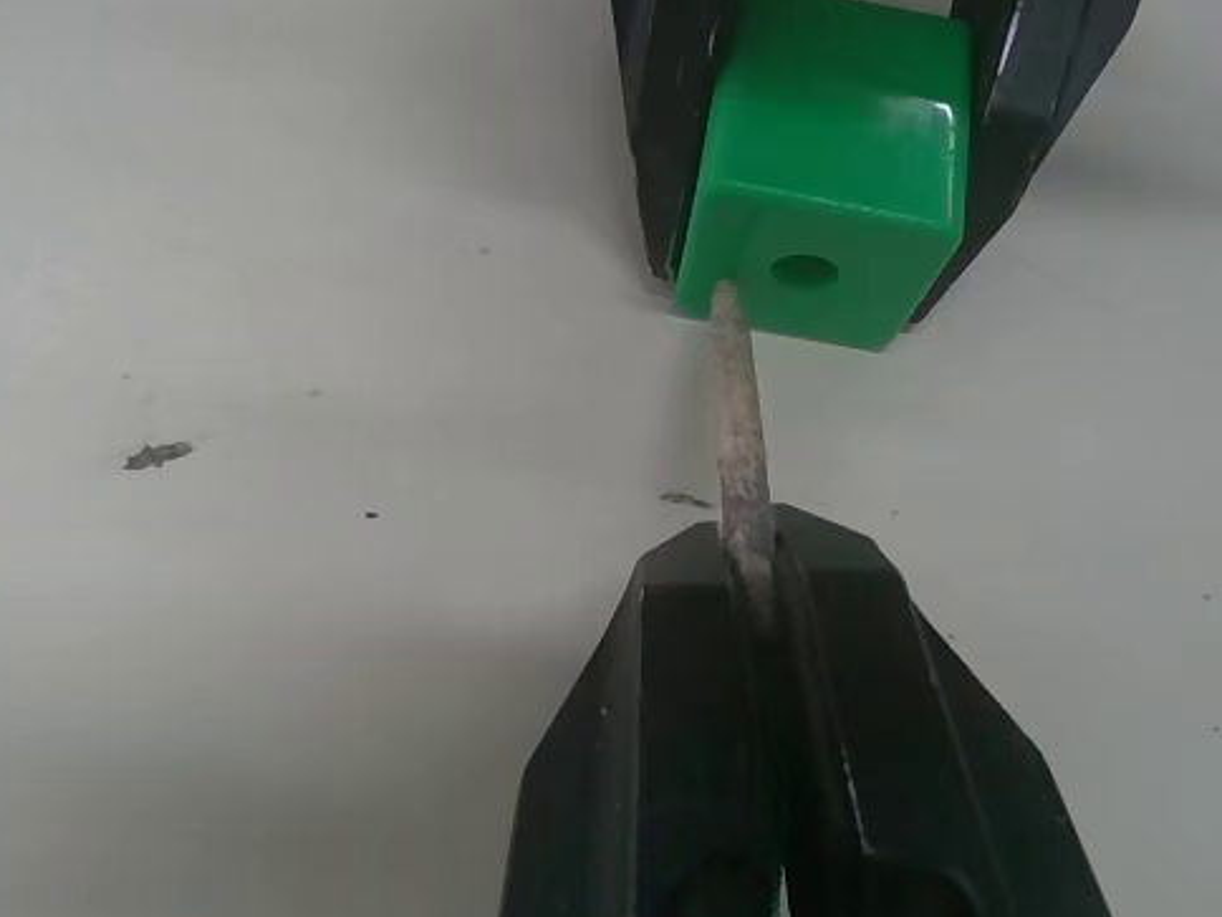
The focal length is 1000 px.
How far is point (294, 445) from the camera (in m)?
0.11
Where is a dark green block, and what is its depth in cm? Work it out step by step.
Position in the image: (826, 208)
Edge pixels: (804, 334), (870, 2)
Size in the image = √((870 − 804)² + (334 − 2)²) = 338 px
Real size ≈ 3.7 cm
Depth = focal length × real size / size in the image = 1000 × 3.7 / 338 = 10.9 cm
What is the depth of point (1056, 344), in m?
0.12
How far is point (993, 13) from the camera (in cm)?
10.5
